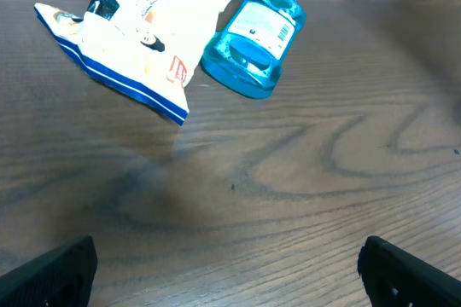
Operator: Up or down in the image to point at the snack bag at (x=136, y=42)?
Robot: Up, as the camera sees it.
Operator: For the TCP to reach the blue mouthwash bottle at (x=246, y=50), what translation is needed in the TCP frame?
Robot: To get to the blue mouthwash bottle at (x=246, y=50): 0.7 inches right, 1.8 inches up and 8.1 inches forward.
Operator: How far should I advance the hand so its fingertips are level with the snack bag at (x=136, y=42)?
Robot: Approximately 5.9 inches.
